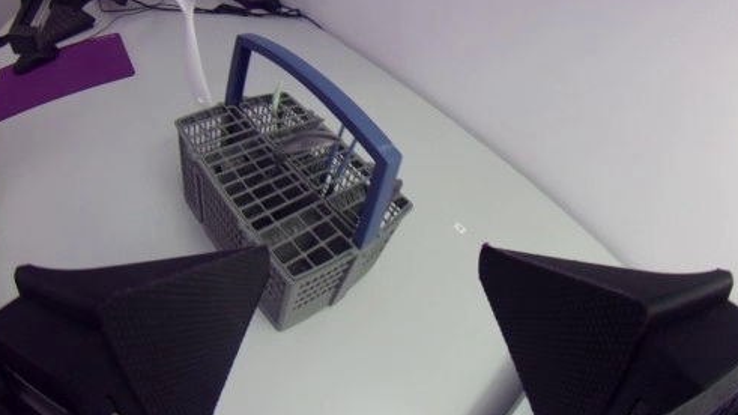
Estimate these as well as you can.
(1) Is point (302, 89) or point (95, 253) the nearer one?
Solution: The closer one is point (95, 253).
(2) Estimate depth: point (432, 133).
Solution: It's about 66.7 cm away.
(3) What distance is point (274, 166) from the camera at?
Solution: Somewhere near 30.6 cm.
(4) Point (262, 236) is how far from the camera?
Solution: I'd estimate 25.7 cm.
